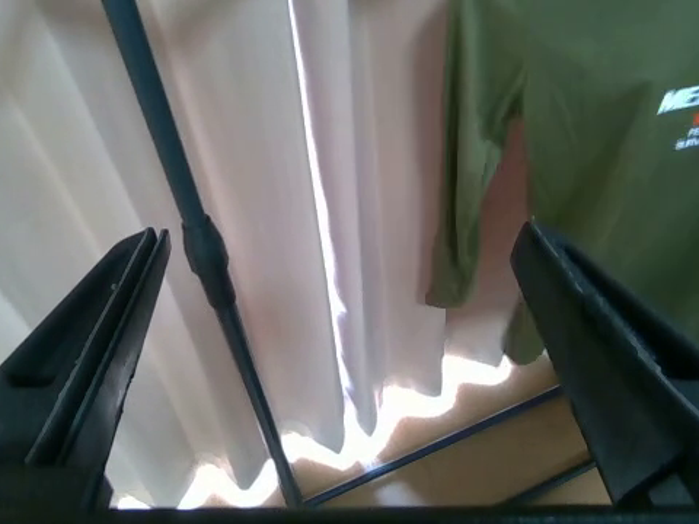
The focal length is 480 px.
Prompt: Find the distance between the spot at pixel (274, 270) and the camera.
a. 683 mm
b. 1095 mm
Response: a

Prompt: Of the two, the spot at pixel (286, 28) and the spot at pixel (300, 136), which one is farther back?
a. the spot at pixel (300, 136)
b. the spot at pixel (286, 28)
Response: a

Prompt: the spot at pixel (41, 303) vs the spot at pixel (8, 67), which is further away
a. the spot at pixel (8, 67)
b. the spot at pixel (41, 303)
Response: b

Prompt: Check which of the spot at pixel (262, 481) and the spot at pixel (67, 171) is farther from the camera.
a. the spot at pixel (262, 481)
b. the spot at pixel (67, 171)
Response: a

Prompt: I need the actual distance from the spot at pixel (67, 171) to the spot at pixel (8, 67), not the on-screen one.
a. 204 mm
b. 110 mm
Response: b

